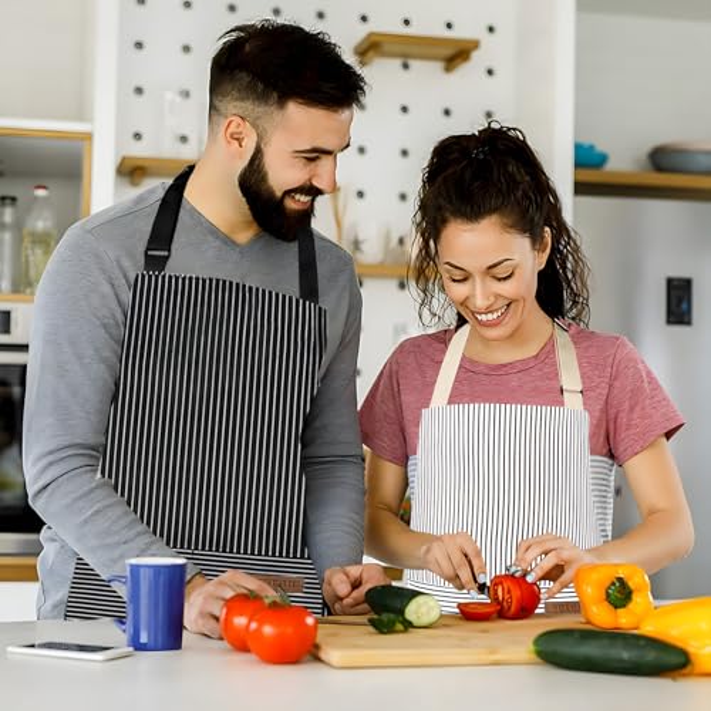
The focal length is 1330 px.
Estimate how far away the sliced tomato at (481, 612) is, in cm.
189.8
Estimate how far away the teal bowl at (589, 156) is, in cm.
431.6
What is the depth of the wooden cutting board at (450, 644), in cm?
162.0
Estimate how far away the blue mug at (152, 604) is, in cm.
161.6
